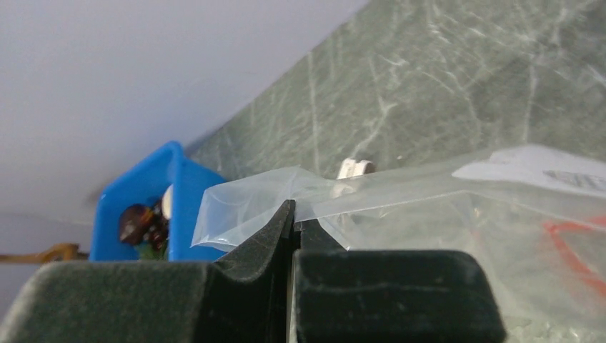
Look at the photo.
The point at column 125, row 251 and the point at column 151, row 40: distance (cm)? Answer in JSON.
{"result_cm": 43.6}
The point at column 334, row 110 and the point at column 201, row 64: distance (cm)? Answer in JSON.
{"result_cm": 24.3}
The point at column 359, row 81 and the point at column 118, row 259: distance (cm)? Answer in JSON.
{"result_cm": 59.0}
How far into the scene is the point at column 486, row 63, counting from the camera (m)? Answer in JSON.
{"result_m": 0.366}
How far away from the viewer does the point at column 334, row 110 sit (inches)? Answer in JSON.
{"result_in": 19.3}
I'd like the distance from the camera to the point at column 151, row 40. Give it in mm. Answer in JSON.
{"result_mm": 471}
